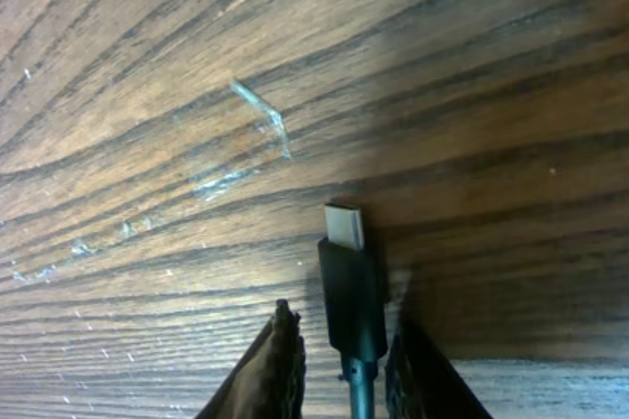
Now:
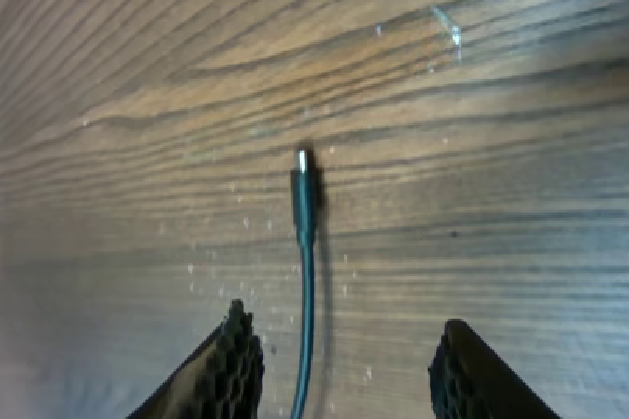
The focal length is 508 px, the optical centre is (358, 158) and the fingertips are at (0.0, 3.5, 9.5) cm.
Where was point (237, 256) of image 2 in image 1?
[108, 388]
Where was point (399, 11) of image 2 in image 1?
[195, 92]
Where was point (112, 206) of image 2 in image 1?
out of view
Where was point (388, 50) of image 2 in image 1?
[197, 146]
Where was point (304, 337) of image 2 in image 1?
out of view
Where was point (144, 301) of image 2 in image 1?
out of view
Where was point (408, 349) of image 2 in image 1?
out of view
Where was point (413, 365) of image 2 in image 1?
out of view
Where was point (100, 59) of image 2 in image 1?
out of view
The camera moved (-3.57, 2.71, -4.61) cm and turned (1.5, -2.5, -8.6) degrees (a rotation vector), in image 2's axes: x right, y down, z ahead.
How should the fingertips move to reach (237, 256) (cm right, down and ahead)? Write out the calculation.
Same point in image 1: (108, 388)
Lens distortion: small
Corrected for the turn = (108, 388) rotated by (-1.5, 2.5, 8.6) degrees = (100, 361)
Disparity in x = 100 - 237 = -137 px
Pixels from centre = 100 - 358 = -258 px
Depth = (focal length × move right - pixels from centre × move ahead) / disparity = (508 × (-3.57) - (-258) × (-4.61)) / (-137) = (-1813.56 - 1189.38) / (-137) = -3002.94 / (-137) = 21.9 cm
Right of the camera = (x - centre x) × depth / focal length = (237 - 358) × 21.9 / 508 = -5.2 cm
Down from the camera = (y - centre y) × depth / focal length = (256 - 158) × 21.9 / 508 = 4.2 cm
Offset = (right, down, depth) - fingertips = (-5.2, 4.2, 21.9) - (0.0, 3.5, 9.5) = (-5.2, 0.7, 12.4) cm
Between the fingers? no
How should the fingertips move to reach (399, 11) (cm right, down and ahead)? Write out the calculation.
Same point in image 1: (195, 92)
Lens distortion: small
Corrected for the turn = (195, 92) rotated by (-1.5, 2.5, 8.6) degrees = (230, 85)
Disparity in x = 230 - 399 = -169 px
Pixels from centre = 230 - 358 = -128 px
Depth = (focal length × move right - pixels from centre × move ahead) / disparity = (508 × (-3.57) - (-128) × (-4.61)) / (-169) = (-1813.56 - 590.08) / (-169) = -2403.64 / (-169) = 14.2 cm
Right of the camera = (x - centre x) × depth / focal length = (399 - 358) × 14.2 / 508 = 1.1 cm
Down from the camera = (y - centre y) × depth / focal length = (11 - 158) × 14.2 / 508 = -4.1 cm
Offset = (right, down, depth) - fingertips = (1.1, -4.1, 14.2) - (0.0, 3.5, 9.5) = (1.1, -7.6, 4.7) cm
Between the fingers? no
